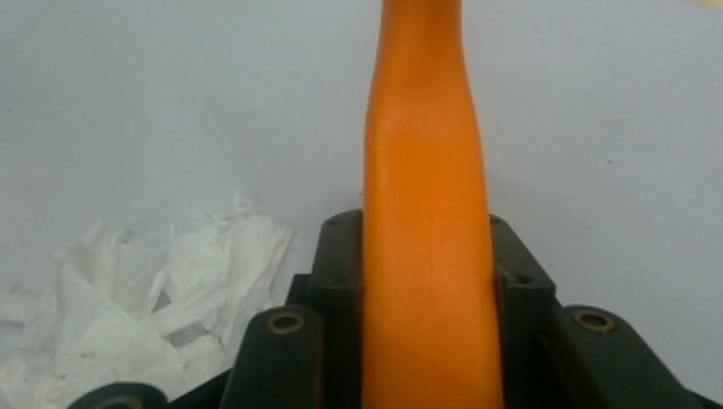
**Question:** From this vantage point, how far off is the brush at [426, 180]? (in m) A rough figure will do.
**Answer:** 0.09

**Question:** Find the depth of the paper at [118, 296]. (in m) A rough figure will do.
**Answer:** 0.15

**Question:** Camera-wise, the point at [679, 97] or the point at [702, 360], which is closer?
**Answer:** point at [702, 360]

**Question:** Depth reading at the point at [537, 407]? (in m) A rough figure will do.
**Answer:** 0.08

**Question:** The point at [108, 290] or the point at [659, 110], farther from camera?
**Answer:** point at [659, 110]

